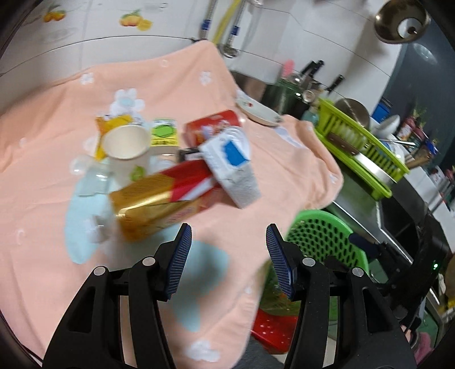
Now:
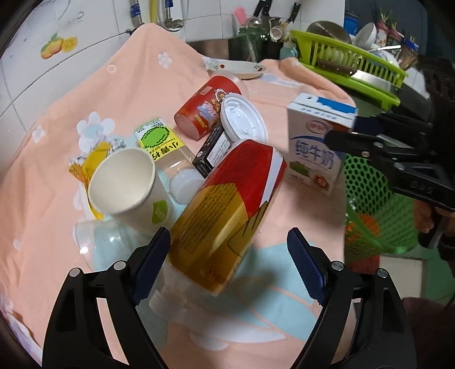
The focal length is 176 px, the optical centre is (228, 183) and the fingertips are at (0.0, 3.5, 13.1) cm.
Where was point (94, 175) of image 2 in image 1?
[112, 130]
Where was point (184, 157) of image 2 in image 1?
[174, 153]
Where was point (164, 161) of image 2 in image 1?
[160, 149]
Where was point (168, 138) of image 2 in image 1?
[171, 136]
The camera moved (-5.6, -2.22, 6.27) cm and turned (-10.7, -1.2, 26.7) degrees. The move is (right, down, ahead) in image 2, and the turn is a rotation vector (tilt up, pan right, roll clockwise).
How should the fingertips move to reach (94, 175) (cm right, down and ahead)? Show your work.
Same point in image 1: (112, 130)
Lens distortion: too large to triangulate
Depth: about 13.2 cm
Right of the camera: about -12.8 cm
Down from the camera: about -0.8 cm
From the fingertips = (right, down, depth) - fingertips = (-12.8, -0.8, 13.2) - (0.0, 3.5, 13.1) = (-12.8, -4.3, 0.1) cm
Between the fingers? no
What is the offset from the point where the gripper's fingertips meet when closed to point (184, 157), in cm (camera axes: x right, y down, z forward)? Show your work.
Same point in image 1: (174, 153)
Lens distortion: too large to triangulate
Depth: about 20.2 cm
Right of the camera: about -5.3 cm
Down from the camera: about -3.1 cm
From the fingertips = (right, down, depth) - fingertips = (-5.3, -3.1, 20.2) - (0.0, 3.5, 13.1) = (-5.3, -6.6, 7.1) cm
Between the fingers? no
